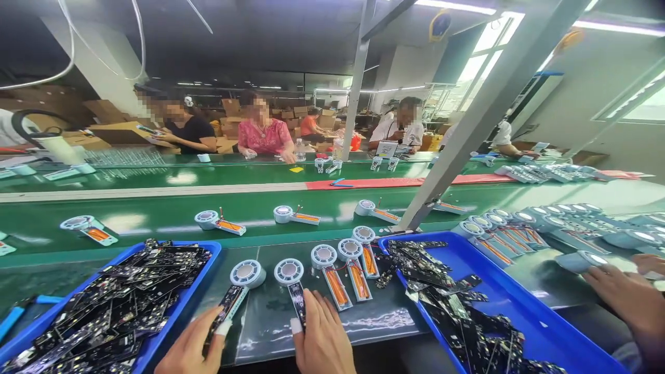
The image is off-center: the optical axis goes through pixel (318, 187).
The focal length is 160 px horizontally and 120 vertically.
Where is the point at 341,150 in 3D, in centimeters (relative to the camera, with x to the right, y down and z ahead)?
(15.0, -32.0, 106.9)

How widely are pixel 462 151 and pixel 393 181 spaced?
536 millimetres

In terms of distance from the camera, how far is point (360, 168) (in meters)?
1.068

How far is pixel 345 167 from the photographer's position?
3.367 ft

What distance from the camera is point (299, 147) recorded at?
3.242m

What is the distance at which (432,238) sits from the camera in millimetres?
478

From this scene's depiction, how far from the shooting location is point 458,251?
0.447 m

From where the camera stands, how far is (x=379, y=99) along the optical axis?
483.3 centimetres

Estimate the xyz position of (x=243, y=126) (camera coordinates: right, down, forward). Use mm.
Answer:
(-526, -567, 1146)

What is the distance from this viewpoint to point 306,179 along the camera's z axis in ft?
3.725

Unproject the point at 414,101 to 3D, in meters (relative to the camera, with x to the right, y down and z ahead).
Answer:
(0.695, -0.828, 1.180)

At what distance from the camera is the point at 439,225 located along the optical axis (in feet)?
1.767

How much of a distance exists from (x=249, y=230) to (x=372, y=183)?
1.981 ft

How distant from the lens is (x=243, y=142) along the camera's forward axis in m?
1.213
